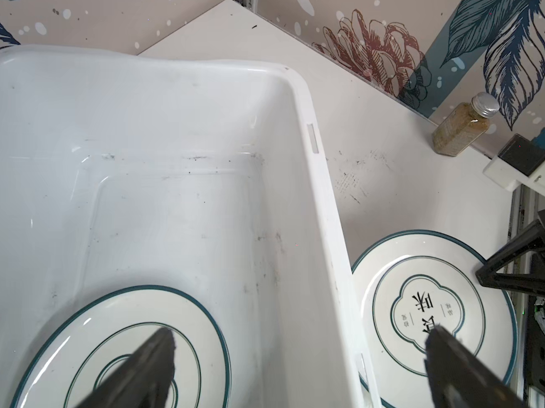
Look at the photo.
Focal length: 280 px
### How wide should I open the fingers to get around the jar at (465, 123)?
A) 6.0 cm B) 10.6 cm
A)

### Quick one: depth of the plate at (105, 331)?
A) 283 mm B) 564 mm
A)

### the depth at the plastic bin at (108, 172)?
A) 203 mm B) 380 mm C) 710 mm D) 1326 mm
B)

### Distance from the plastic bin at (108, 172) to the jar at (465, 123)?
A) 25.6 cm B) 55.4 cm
B)

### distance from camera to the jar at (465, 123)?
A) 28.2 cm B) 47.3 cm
B)

